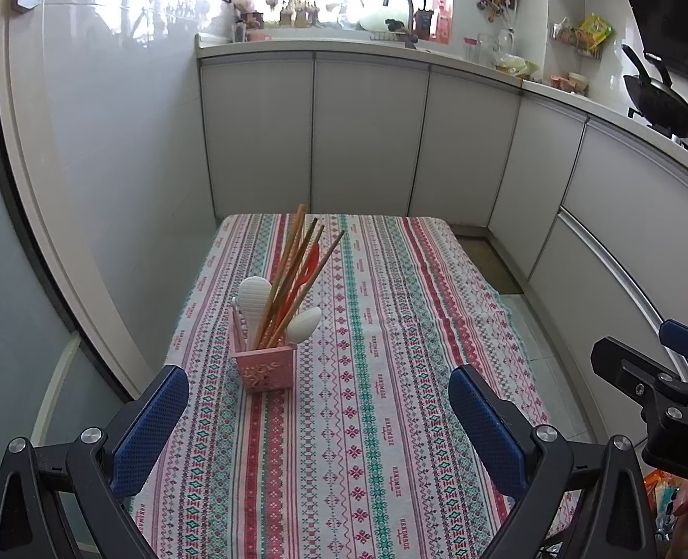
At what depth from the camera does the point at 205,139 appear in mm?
988

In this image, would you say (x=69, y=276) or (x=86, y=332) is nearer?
(x=69, y=276)

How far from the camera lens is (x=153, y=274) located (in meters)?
0.69

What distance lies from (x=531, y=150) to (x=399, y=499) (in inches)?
46.33

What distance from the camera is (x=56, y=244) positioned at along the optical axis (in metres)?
0.23

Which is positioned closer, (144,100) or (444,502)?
(444,502)

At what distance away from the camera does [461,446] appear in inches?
14.13

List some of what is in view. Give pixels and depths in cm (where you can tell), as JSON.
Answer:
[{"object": "sink tap", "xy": [409, 23], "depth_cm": 105.9}, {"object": "pink utensil holder", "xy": [265, 369], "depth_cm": 36.5}, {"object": "striped tablecloth", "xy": [371, 393], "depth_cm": 41.9}, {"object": "black wok", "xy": [661, 98]}]

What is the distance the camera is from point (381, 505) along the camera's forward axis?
0.975ft

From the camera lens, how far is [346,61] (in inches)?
33.88

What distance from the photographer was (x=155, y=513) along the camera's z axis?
9.36 inches

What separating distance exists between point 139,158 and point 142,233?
0.18 m

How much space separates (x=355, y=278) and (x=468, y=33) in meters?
1.55

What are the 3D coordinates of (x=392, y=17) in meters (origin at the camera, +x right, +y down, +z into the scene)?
(0.247, -1.185, 1.034)

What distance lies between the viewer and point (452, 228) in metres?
1.33

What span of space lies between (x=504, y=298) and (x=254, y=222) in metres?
0.94

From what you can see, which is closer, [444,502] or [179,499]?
[179,499]

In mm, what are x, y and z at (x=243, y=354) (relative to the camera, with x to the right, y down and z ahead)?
(-112, 84, 331)
